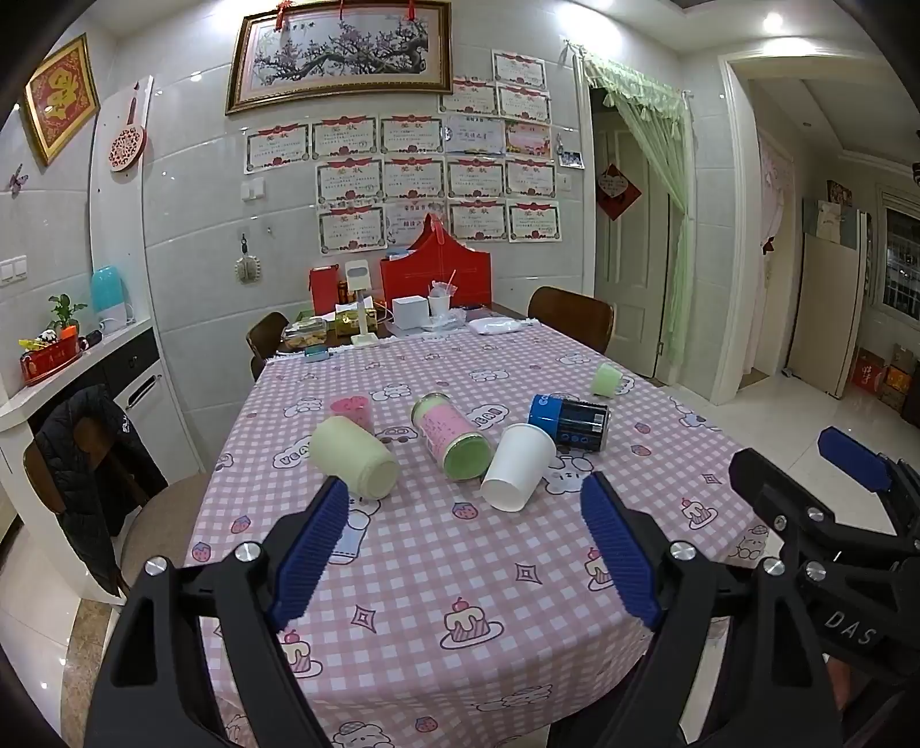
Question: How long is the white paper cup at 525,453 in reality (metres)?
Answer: Roughly 0.105 m.

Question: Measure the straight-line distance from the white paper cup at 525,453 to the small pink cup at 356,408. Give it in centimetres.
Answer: About 24.0 cm, straight-line.

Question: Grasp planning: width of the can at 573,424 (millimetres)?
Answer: 62 mm

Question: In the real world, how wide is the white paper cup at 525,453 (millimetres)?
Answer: Looks like 57 mm.

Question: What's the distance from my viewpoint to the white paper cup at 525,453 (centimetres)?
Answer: It's roughly 38.7 cm from the lens.

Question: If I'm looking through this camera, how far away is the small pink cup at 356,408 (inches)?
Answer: It's about 18.8 in away.

